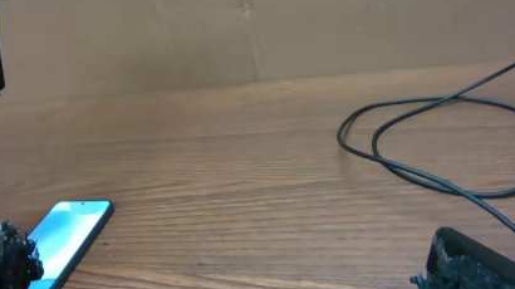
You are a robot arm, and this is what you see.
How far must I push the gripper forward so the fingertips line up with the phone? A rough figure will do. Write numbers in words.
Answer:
Two hundred thirty-eight millimetres.
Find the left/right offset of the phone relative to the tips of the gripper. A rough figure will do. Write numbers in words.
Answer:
Left by one hundred sixty-five millimetres.
